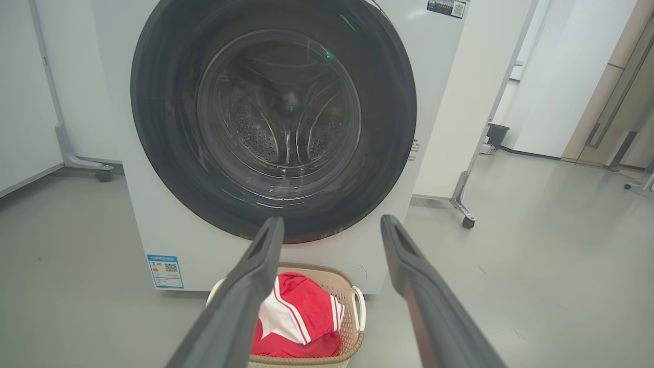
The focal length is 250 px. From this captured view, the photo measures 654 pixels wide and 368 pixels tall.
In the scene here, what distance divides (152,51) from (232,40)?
0.122 m

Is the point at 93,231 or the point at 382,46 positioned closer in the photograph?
the point at 382,46

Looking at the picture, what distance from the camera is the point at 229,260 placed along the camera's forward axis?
0.575m

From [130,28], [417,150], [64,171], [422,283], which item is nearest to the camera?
[422,283]

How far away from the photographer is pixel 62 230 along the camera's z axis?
62.5 centimetres

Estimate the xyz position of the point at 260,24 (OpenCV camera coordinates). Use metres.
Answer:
(-0.103, -0.261, 0.370)

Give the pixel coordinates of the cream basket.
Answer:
(352, 307)

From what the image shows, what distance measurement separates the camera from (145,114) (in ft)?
1.308

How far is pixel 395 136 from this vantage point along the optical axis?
43.0 centimetres

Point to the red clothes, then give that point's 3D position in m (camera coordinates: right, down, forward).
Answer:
(299, 319), at (-0.054, 0.227, 0.453)

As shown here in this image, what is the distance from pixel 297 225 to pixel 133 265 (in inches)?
17.77

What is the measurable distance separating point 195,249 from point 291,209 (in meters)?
0.253

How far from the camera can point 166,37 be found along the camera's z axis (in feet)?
1.183

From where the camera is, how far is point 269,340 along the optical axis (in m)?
0.429

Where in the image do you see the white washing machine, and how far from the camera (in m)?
(440,76), 0.444 m

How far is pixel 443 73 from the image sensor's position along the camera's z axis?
0.442 m

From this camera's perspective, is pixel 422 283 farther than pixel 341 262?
No

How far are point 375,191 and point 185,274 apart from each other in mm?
488

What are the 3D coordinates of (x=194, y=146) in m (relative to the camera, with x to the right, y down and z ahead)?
(-0.246, -0.090, 0.451)

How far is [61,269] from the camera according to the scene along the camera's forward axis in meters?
0.530
